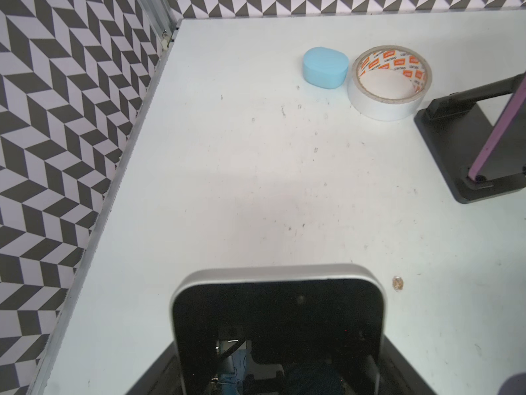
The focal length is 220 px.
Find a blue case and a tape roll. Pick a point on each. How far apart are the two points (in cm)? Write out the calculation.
Blue case: at (325, 68), depth: about 28.9 cm
Tape roll: at (388, 82), depth: about 29.4 cm
Offset across the image: about 8.4 cm
Depth offset = 29.4 - 28.9 = 0.5 cm
Total distance = sqrt(offset across the image^2 + depth offset^2) = sqrt(8.4^2 + 0.5^2) = 8.4 cm
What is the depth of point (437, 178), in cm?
24.6
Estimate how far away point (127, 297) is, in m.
0.237
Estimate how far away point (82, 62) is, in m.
0.284
